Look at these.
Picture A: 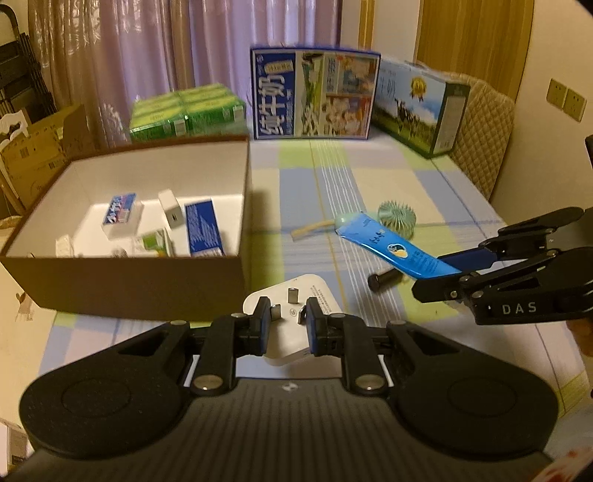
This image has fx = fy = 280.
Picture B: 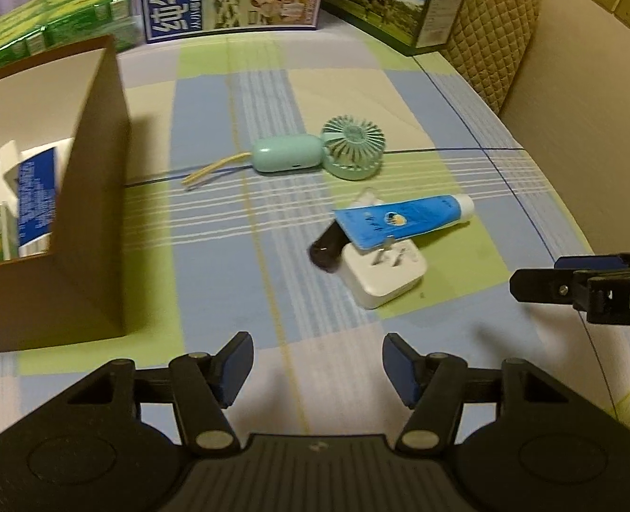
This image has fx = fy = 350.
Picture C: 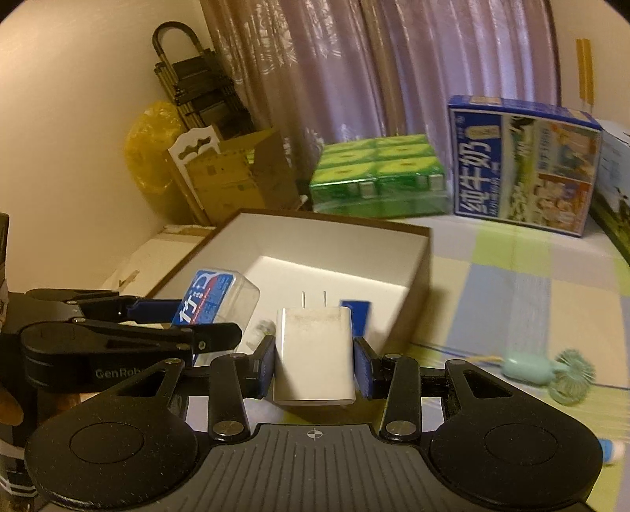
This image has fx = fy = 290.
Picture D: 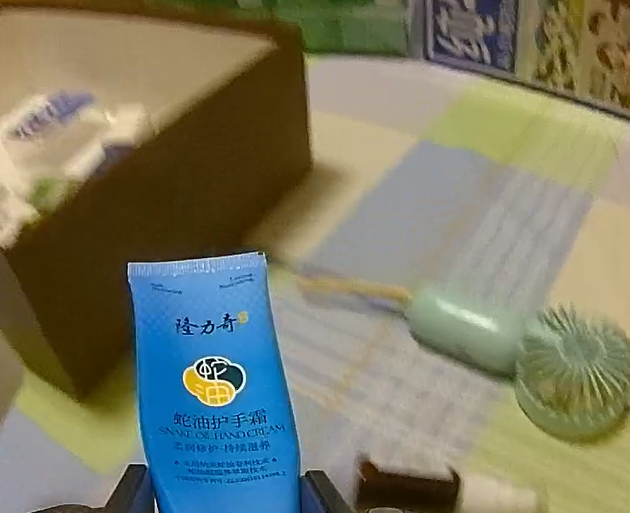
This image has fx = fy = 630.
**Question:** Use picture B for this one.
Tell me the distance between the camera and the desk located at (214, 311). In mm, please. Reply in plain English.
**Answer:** The camera depth at the desk located at (214, 311) is 253 mm.

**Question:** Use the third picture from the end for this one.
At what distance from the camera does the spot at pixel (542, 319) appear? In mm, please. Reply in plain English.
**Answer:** The z-distance from the camera to the spot at pixel (542, 319) is 285 mm.

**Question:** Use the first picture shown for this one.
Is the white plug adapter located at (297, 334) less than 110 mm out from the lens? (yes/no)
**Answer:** no

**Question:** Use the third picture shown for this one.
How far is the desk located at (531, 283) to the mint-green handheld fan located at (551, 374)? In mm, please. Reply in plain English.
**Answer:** The vector from the desk located at (531, 283) to the mint-green handheld fan located at (551, 374) has a length of 174 mm.

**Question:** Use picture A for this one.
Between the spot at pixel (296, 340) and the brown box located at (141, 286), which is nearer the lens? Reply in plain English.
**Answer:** In the depth comparison of the brown box located at (141, 286) and the spot at pixel (296, 340), the closer one is the spot at pixel (296, 340).

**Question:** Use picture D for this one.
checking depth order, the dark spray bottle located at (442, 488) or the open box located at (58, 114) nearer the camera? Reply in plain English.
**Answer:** Of the dark spray bottle located at (442, 488) and the open box located at (58, 114), nearest the camera position is the dark spray bottle.

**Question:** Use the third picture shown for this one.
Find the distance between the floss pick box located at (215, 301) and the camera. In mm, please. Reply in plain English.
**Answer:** The floss pick box located at (215, 301) is at a depth of 197 mm.

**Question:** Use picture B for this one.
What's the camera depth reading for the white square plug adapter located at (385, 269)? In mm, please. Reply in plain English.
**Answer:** The estimated depth of the white square plug adapter located at (385, 269) from the camera is 259 mm.

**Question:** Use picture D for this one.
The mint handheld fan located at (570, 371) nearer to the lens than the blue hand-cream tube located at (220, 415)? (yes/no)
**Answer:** no

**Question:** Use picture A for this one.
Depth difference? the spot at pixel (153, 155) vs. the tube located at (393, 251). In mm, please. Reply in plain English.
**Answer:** Subtracting the depth of the tube located at (393, 251) from that of the spot at pixel (153, 155) gives 187 mm.

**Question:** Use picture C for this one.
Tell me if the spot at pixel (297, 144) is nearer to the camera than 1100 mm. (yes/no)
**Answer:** no

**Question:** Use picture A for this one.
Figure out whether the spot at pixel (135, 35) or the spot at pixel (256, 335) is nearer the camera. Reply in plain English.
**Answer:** In the comparison between the spot at pixel (256, 335) and the spot at pixel (135, 35), the closer to the camera is the spot at pixel (256, 335).

